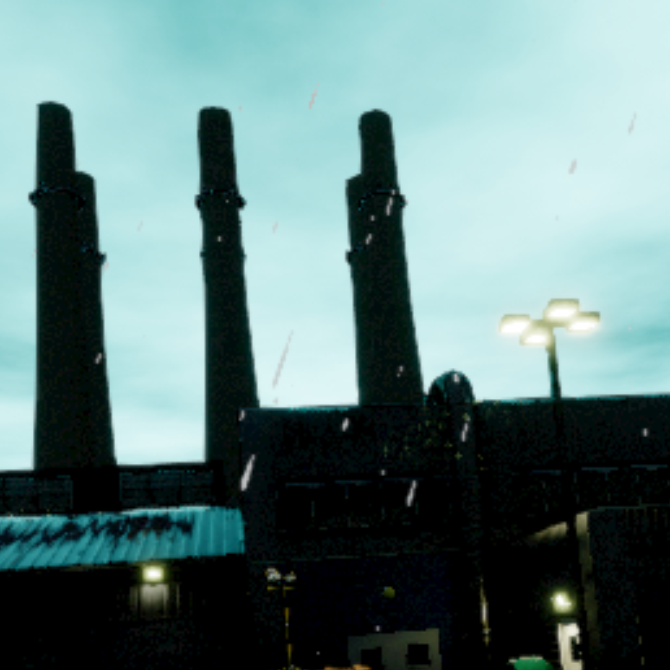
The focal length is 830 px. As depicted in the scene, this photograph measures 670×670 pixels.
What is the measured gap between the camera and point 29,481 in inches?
1426

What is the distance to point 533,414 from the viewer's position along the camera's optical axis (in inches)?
1124

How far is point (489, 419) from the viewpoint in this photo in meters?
28.1

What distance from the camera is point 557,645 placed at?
834 inches

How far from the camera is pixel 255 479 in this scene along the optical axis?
26.6 metres

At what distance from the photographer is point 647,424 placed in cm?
2885

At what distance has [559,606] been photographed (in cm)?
2109

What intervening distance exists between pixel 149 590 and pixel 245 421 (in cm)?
976

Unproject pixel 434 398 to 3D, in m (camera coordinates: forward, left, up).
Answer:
(29.34, -3.58, -2.43)

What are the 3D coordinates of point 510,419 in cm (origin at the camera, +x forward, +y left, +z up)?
(2840, -609, -306)

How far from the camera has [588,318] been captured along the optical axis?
20.8 meters

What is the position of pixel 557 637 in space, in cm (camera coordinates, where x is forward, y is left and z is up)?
(2120, -610, -828)

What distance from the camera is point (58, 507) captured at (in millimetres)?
35909
